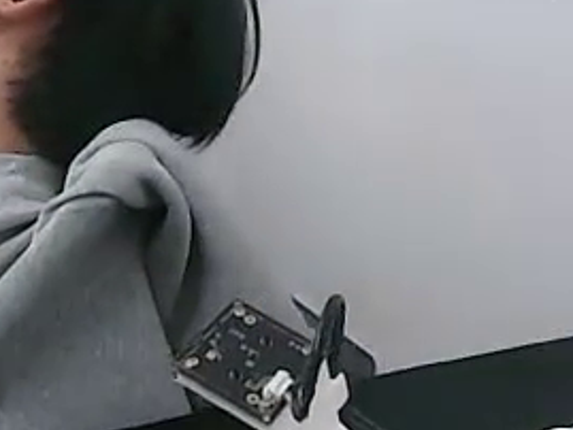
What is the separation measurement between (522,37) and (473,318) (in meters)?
0.383

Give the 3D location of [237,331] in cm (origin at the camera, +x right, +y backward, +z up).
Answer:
(-2.9, -56.9, -6.9)

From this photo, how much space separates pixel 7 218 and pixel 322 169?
40.23 inches

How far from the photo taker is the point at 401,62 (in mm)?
1344

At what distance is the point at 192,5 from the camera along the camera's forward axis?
742mm

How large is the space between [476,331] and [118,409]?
773 mm

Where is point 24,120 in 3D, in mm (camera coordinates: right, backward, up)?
(-192, -709, 69)

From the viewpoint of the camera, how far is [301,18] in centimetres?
154.1

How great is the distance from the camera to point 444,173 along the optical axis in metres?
1.304

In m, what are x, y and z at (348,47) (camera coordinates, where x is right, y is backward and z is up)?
(0.092, -1.448, 0.249)

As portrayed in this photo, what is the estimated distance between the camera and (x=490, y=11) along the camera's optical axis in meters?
1.178

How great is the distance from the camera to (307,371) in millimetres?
550

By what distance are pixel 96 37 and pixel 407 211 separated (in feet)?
2.467

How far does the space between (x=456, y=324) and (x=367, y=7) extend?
0.467 m

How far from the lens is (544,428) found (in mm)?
558

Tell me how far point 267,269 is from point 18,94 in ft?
0.733

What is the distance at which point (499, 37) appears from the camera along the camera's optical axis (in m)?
1.170

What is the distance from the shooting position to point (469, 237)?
1.278 meters
